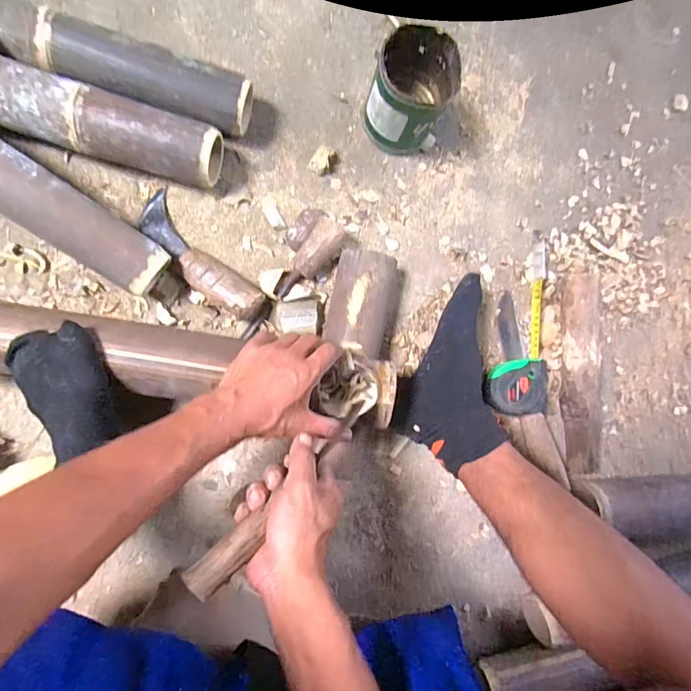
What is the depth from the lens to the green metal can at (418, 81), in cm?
55.4
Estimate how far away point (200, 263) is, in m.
0.520
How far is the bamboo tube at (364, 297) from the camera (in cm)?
57.2
